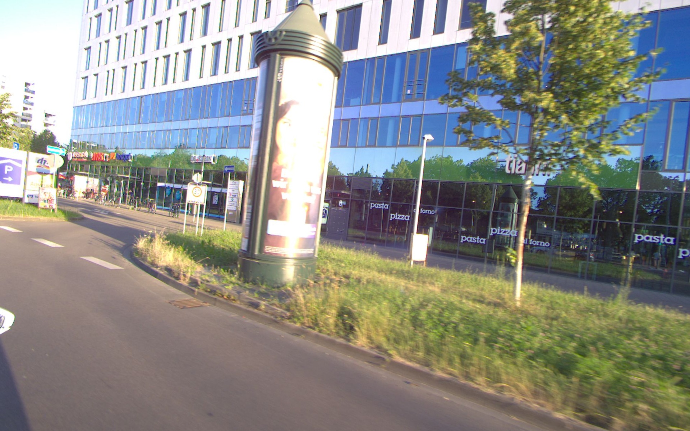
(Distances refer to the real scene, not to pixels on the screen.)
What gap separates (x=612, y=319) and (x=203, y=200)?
12105 millimetres

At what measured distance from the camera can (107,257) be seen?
8.16 m

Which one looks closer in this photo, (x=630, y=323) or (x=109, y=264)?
(x=630, y=323)

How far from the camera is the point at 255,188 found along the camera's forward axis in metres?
6.38

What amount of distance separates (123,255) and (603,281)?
56.4 feet

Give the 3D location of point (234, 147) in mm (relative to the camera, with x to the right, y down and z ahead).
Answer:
(-8581, -5718, 27261)

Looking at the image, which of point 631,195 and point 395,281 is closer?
point 395,281

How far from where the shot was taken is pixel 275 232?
6326 millimetres

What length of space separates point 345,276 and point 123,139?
38656 millimetres

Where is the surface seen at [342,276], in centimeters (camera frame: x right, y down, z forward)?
(-9, 111, 788)

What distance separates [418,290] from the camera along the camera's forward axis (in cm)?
686

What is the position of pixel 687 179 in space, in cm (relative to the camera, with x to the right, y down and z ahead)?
(1286, -166, 1338)

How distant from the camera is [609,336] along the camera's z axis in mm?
5293

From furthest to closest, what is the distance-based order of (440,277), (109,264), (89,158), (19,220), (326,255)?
(89,158) > (19,220) > (326,255) > (440,277) > (109,264)

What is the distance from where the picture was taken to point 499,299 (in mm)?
7439

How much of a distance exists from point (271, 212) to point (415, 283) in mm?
3568

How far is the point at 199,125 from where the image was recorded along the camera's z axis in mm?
30016

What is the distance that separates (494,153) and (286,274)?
4.71 m

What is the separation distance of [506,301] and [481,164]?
39.5 feet

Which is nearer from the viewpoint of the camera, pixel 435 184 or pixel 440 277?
pixel 440 277

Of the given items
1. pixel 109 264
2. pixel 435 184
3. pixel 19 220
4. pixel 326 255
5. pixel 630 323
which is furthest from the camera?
pixel 435 184

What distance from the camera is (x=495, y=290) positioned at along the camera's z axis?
27.9 feet

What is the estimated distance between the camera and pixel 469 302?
21.9 ft
